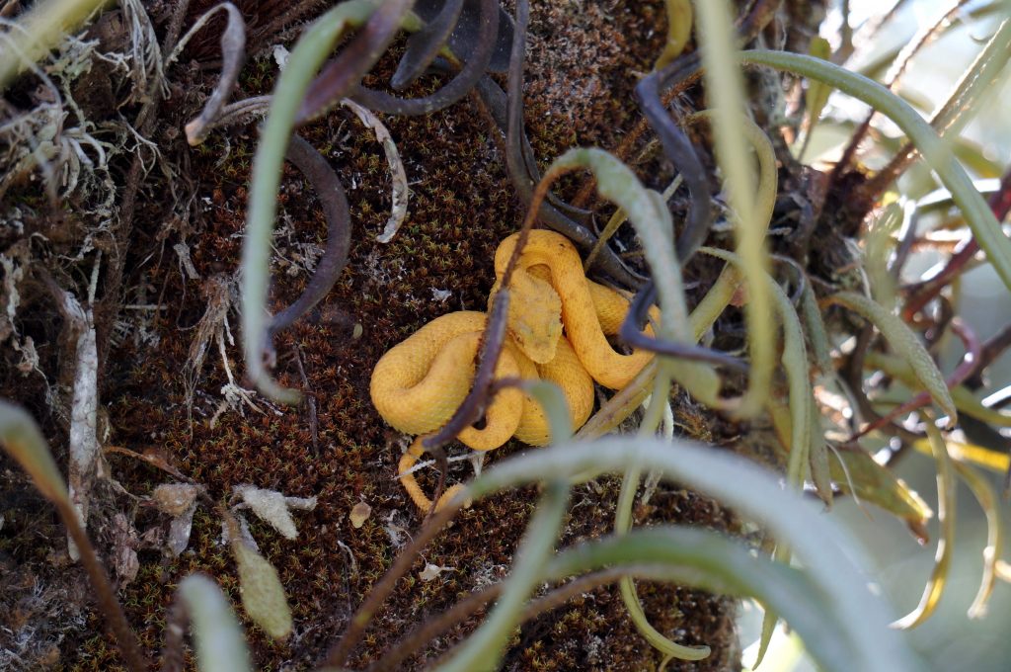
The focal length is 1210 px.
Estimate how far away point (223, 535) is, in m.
0.40
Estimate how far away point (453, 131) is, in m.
0.43
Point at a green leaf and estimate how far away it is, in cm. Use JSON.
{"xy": [902, 347], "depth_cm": 44.5}
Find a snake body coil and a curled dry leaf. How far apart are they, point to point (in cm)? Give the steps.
Snake body coil: pixel (530, 350), depth ≈ 41.8 cm
Curled dry leaf: pixel (393, 169), depth ≈ 40.7 cm
Difference in the image plane ≈ 7.7 cm
Depth difference = 41.8 − 40.7 = 1.1 cm
Total distance = √(difference in the image plane² + depth difference²) = √(7.7² + 1.1²) = 7.8 cm
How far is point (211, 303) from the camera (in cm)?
40.5
